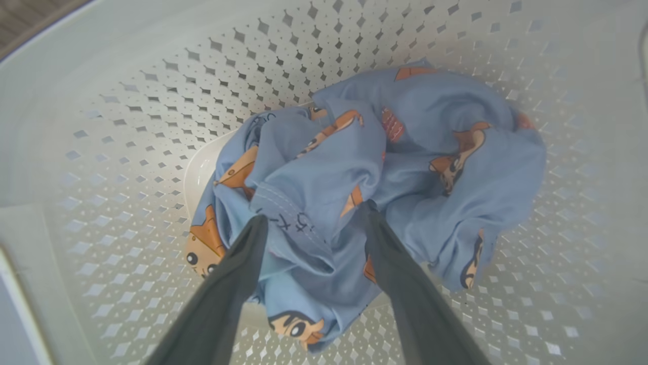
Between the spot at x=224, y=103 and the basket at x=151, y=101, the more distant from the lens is the spot at x=224, y=103.
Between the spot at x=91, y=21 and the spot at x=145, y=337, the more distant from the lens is the spot at x=145, y=337.
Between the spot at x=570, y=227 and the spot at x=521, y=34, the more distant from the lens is the spot at x=570, y=227.
